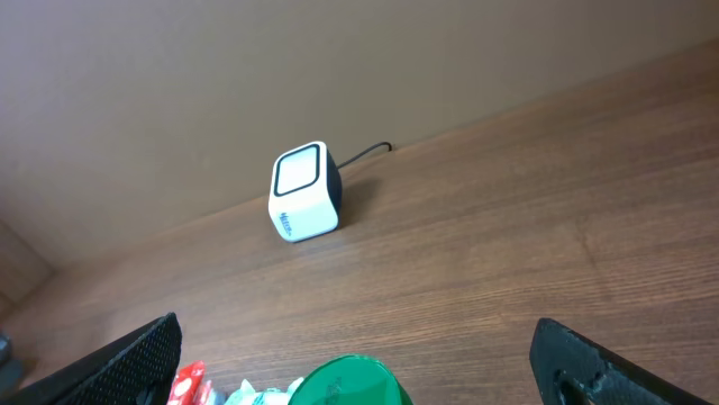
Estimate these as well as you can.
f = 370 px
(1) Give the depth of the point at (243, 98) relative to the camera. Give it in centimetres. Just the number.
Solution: 60.2
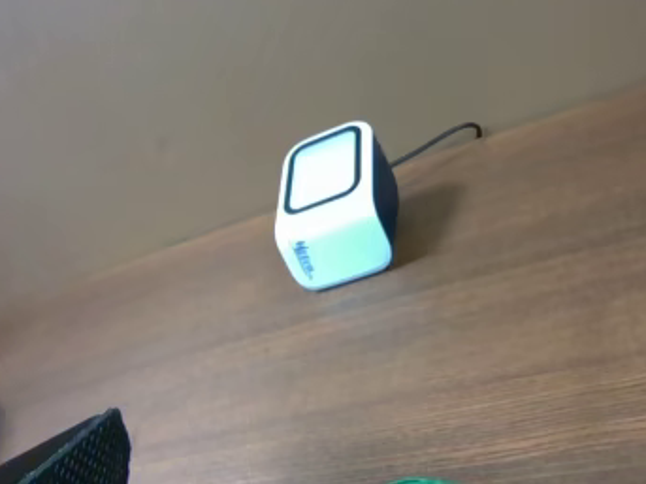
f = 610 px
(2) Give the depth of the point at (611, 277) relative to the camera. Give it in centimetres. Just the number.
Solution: 34.4
